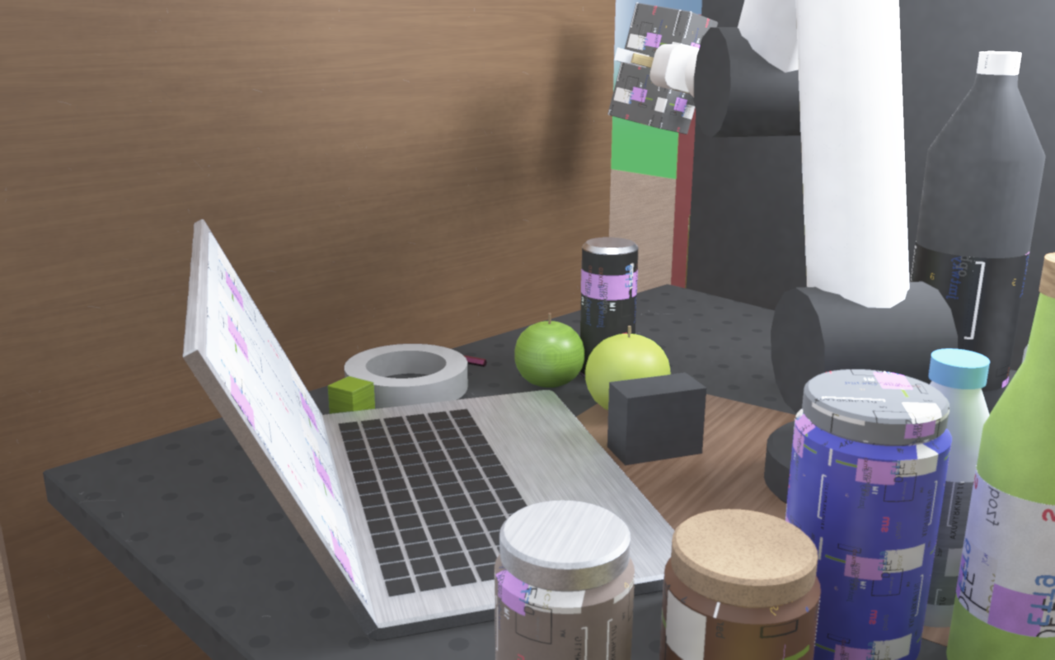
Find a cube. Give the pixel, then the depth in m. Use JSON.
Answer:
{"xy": [351, 395], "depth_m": 0.852}

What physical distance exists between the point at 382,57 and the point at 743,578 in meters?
0.755

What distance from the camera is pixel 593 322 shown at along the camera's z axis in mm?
927

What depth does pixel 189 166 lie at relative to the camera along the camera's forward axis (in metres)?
0.913

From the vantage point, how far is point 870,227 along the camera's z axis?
671mm

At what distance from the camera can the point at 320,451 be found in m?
0.708

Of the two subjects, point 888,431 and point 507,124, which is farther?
point 507,124

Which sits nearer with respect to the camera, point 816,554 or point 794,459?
point 816,554

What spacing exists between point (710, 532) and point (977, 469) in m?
0.154

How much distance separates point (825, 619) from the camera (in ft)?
1.723

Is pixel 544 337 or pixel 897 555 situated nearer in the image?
pixel 897 555

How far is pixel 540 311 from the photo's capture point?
4.242 feet

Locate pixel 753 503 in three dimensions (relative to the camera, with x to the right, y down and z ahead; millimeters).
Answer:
(166, 127, 720)

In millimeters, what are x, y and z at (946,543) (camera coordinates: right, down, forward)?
(239, 121, 561)

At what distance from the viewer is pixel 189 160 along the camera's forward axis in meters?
0.912

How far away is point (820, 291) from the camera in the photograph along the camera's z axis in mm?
686

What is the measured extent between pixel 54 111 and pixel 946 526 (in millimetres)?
745

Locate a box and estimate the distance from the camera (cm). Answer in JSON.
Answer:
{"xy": [636, 81], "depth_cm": 111.8}

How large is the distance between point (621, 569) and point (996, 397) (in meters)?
0.521
